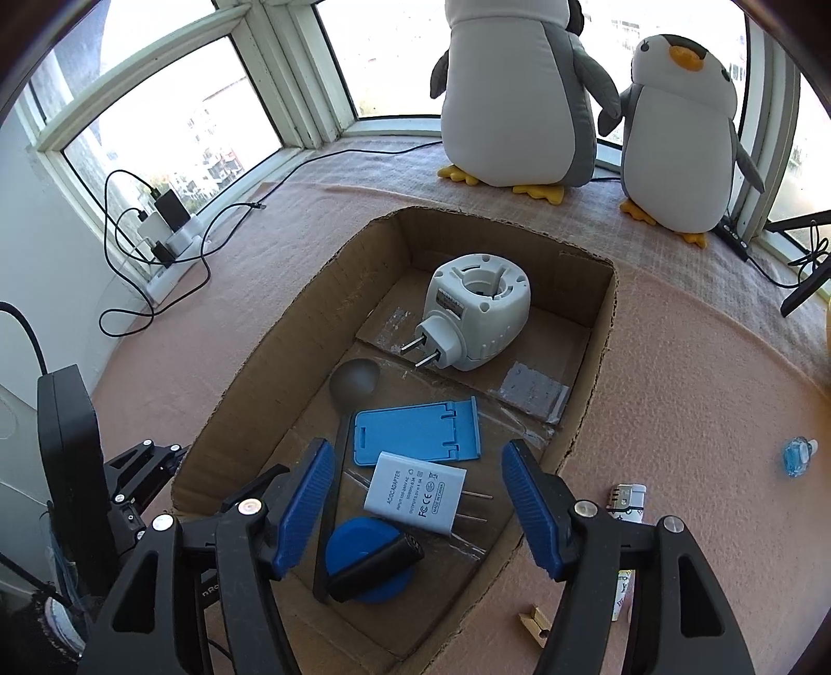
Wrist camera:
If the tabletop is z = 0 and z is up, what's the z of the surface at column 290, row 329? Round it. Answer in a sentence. The surface at column 290, row 329 is 5 cm above the tabletop.
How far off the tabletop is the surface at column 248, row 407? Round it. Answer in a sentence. The surface at column 248, row 407 is 4 cm above the tabletop.
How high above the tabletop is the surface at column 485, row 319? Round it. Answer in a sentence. Measured up from the tabletop, the surface at column 485, row 319 is at 6 cm.
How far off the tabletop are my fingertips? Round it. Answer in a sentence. The tool tip's height over the tabletop is 6 cm.
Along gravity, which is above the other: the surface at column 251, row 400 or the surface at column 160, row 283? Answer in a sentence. Of the surface at column 251, row 400 and the surface at column 160, row 283, the surface at column 251, row 400 is higher.
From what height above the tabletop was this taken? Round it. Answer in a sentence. The camera is 19 cm above the tabletop.
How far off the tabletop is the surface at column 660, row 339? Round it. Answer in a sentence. Relative to the tabletop, the height of the surface at column 660, row 339 is 0 cm.
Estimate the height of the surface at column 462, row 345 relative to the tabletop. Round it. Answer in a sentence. Measured up from the tabletop, the surface at column 462, row 345 is at 4 cm.
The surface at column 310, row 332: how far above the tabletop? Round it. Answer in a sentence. Measured up from the tabletop, the surface at column 310, row 332 is at 4 cm.
